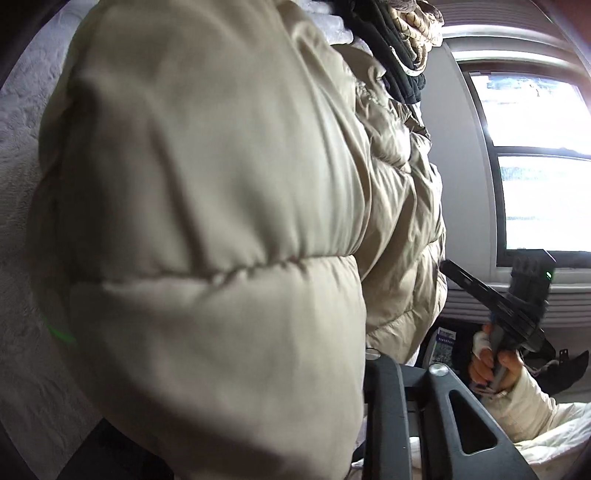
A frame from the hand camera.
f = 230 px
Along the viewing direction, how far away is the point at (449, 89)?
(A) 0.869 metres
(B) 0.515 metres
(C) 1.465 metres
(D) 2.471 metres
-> (A) 0.869 metres
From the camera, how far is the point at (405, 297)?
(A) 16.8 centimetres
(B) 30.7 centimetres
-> (A) 16.8 centimetres
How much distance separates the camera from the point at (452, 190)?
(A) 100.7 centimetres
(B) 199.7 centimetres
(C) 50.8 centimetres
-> (A) 100.7 centimetres
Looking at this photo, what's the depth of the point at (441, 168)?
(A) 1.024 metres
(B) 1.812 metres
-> (A) 1.024 metres
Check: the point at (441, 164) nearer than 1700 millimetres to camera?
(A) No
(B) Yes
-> (B) Yes
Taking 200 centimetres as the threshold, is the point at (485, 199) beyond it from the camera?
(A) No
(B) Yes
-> (A) No
